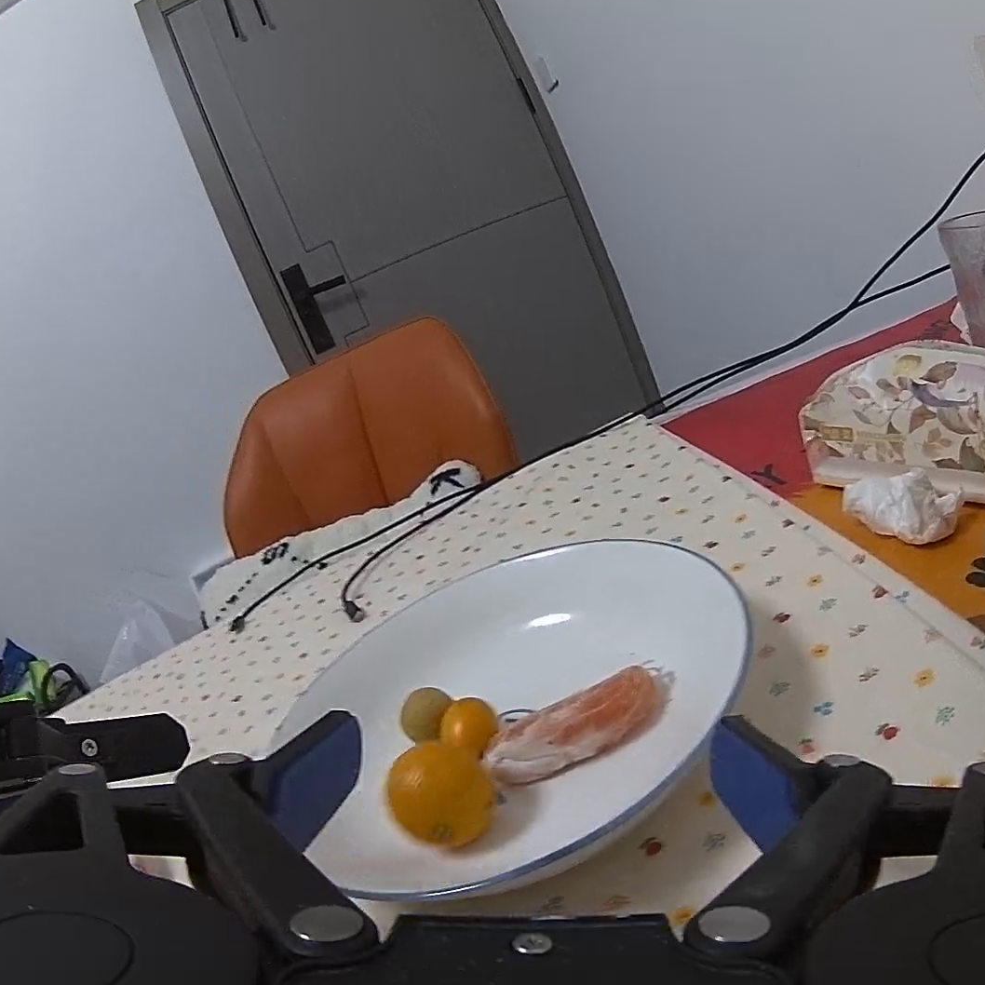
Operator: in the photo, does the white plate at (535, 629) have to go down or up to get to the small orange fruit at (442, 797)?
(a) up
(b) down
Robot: (b) down
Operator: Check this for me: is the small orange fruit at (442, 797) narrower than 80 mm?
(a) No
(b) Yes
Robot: (b) Yes
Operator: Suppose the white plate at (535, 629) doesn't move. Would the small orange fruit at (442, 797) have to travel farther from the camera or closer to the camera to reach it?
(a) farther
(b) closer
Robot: (a) farther
